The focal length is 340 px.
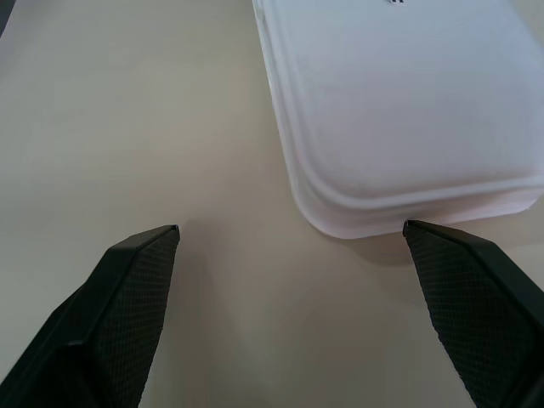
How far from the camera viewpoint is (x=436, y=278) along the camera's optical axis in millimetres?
80

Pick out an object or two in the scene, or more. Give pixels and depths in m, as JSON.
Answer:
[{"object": "white box", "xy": [407, 127], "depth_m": 0.090}]

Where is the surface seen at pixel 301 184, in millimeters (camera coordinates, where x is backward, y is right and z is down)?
(-100, 10, -6)

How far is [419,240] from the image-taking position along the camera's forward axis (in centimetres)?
8.6

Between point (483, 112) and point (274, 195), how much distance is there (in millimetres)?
65

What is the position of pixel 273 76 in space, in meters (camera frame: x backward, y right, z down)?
(-0.105, 0.002, -0.040)

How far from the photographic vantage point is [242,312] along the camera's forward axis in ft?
0.312

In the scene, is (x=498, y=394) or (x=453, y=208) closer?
(x=498, y=394)

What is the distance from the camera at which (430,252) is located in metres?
0.081

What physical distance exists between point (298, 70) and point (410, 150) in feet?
0.131

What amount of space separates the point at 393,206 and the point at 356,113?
0.027 meters

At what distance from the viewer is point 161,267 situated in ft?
0.282

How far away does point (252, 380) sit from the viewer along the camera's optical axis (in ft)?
0.284

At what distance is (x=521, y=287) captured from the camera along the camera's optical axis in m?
0.061

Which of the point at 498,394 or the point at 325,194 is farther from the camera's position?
the point at 325,194

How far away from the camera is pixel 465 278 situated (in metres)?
0.070

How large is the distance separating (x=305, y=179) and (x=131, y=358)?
0.193 feet
